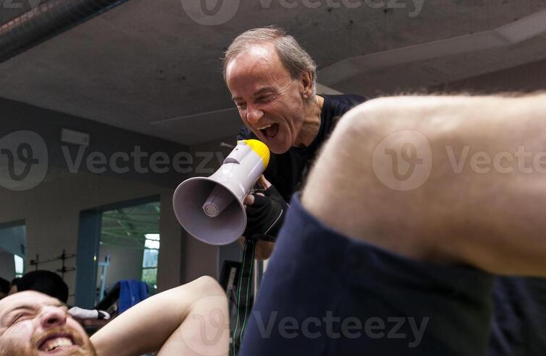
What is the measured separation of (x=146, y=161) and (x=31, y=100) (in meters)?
1.71

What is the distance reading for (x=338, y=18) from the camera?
567 centimetres

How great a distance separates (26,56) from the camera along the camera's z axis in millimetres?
6471

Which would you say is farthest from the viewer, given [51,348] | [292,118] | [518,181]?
[292,118]

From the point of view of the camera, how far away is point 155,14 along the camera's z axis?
5.58 metres

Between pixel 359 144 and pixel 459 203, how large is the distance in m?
0.10

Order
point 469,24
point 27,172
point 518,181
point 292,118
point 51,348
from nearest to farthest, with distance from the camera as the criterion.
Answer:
point 518,181, point 51,348, point 292,118, point 469,24, point 27,172

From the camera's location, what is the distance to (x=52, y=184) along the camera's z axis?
1114cm

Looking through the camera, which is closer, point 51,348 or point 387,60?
point 51,348

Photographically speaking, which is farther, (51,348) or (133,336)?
(133,336)

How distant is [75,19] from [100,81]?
2199 millimetres

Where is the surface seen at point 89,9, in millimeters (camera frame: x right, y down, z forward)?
(-1238, -1142, 4804)

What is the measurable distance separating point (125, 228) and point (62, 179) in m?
2.00

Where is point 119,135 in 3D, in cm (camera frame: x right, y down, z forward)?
(-190, -53, 878)

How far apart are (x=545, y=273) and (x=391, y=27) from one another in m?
5.48

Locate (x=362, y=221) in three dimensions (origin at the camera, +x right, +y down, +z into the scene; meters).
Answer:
(0.07, 0.04, 0.58)

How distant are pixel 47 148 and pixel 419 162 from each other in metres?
8.00

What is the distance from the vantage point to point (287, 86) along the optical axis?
2452mm

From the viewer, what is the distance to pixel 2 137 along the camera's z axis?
7.68m

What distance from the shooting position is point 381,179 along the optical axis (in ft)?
1.87

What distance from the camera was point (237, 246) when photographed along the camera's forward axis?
8626 mm

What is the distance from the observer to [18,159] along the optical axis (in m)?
8.04
